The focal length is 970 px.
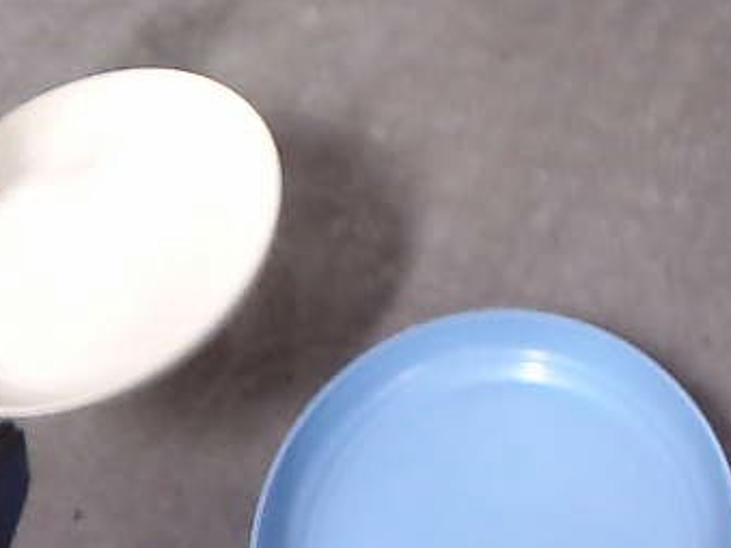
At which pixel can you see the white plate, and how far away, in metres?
(87, 244), 0.497 metres

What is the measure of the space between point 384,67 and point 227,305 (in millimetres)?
247

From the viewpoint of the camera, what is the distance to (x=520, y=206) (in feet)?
1.70

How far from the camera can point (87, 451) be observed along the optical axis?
1.657 ft

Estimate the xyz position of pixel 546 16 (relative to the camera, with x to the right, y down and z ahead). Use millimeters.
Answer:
(113, -161, 599)

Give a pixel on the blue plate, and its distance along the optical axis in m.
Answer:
(494, 531), 0.415 m

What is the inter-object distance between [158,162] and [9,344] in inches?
4.57

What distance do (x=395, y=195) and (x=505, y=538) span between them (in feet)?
0.69

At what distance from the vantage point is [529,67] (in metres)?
0.58

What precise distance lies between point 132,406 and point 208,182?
4.90 inches

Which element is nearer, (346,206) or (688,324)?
(688,324)

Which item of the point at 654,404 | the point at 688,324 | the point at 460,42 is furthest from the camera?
the point at 460,42

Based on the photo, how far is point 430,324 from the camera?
1.497 feet

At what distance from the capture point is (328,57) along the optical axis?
64.0 centimetres

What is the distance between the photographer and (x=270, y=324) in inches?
20.42

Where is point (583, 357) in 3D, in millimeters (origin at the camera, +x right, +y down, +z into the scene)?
(97, 37, 433)

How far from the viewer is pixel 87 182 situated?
51.5 cm

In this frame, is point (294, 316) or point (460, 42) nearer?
point (294, 316)

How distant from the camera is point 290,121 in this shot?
612 mm
